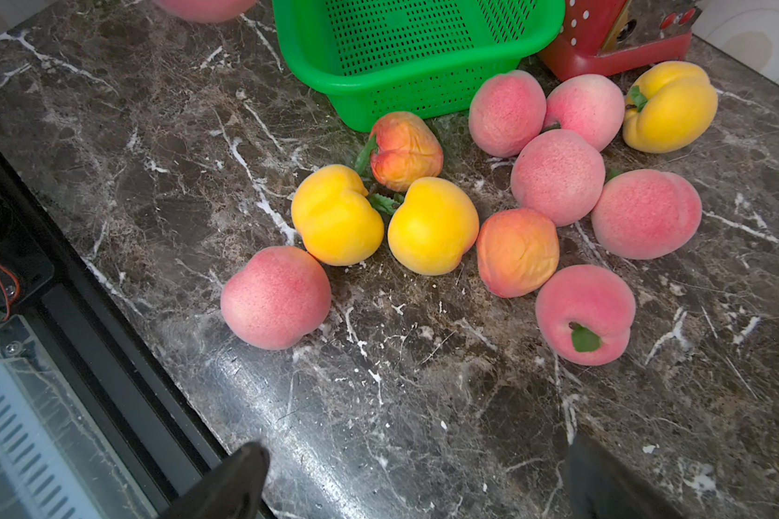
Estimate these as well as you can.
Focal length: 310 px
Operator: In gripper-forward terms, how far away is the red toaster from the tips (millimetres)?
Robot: 328
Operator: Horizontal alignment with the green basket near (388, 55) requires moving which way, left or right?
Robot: left
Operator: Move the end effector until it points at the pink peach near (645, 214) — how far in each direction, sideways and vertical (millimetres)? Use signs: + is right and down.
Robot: (+189, -14)
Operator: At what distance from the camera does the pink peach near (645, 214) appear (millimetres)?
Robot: 264
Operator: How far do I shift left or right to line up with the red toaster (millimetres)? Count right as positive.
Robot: +201
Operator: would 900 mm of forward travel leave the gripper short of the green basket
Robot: No.
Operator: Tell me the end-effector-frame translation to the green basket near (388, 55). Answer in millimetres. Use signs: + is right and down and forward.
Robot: (-42, -144, +403)
